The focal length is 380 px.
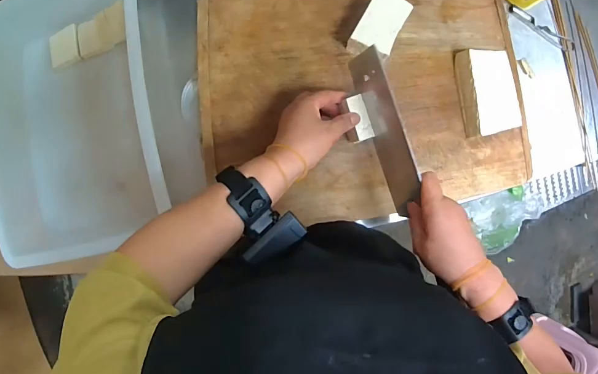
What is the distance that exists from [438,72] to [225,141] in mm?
313

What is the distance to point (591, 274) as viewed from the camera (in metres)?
1.495

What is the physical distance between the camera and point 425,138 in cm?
50.3

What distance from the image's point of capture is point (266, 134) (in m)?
0.490

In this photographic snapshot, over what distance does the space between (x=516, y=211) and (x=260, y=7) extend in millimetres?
924

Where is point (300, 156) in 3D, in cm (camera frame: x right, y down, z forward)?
(0.1, -3.0, 37.9)

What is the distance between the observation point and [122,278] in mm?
266

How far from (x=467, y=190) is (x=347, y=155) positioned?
18.7cm

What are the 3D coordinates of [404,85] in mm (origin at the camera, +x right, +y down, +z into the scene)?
(145, -140, 492)

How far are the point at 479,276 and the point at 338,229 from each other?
0.191m

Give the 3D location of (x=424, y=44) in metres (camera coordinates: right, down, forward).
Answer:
(0.178, -0.204, 0.492)

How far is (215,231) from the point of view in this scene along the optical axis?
0.334 meters

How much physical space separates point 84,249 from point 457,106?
58.0 centimetres

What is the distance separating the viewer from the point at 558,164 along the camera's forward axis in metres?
1.464

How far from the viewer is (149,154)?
0.398 metres

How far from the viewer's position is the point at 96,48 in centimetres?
46.9

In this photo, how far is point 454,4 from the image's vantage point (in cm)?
50.0
